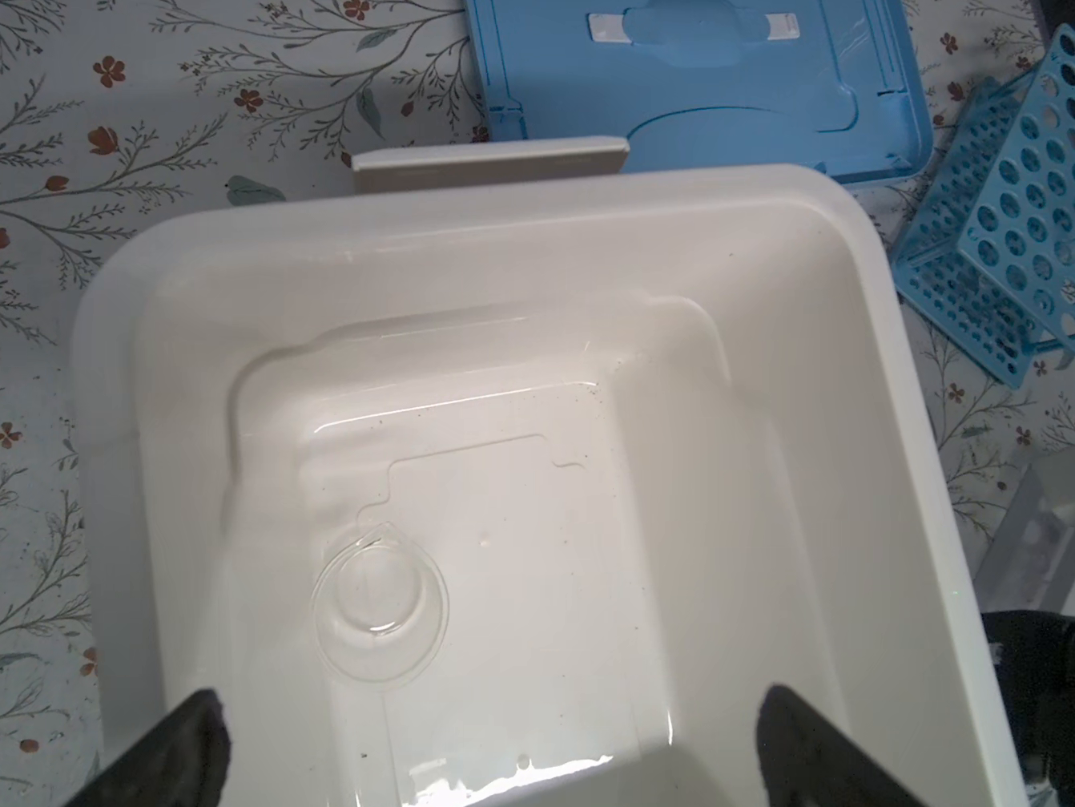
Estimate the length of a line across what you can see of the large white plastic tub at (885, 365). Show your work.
Real size ≈ 24.0 cm
Opposite edges: (94, 590), (956, 524)
Apparent size = sqrt((956 - 94)^2 + (590 - 524)^2) = 865 px
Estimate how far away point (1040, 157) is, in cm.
35.8
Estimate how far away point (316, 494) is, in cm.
29.6
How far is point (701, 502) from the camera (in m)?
0.273
